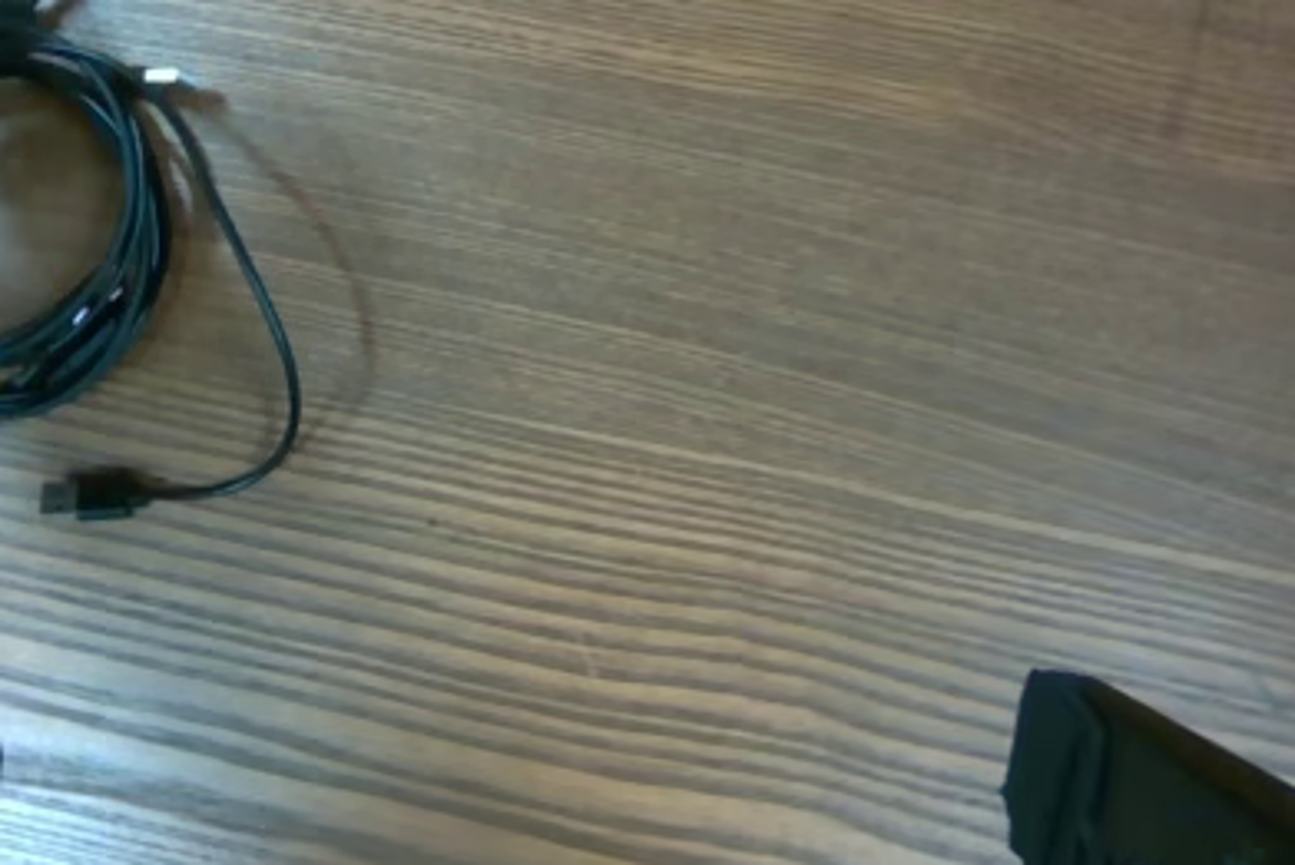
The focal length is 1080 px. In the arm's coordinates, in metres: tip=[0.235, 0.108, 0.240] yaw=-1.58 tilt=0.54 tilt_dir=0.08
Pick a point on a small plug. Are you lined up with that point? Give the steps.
Small plug: at (101, 495)
Where the gripper would land: (566, 527)
Error right in the picture ≈ -0.153 m
Error up in the picture ≈ 0.008 m
Picture right, in the arm's axes = (cos(yaw), sin(yaw)) = (cos(-1.58), sin(-1.58)) = (-0.009, -1.000)
Picture up, in the arm's axes = (-sin(yaw), cos(yaw)) = (1.000, -0.009)
Move = error right * picture right + error up * picture up = -0.153 * (-0.009, -1.000) + 0.008 * (1.000, -0.009) = (0.009, 0.153) m
New position = tip + move = (0.235, 0.108) + (0.009, 0.153) = (0.244, 0.261) m
Distance to move = sqrt(0.009^2 + 0.153^2) = 0.153 m
Lined up (within 0.02 m)? 0.153 >= 0.02, so no
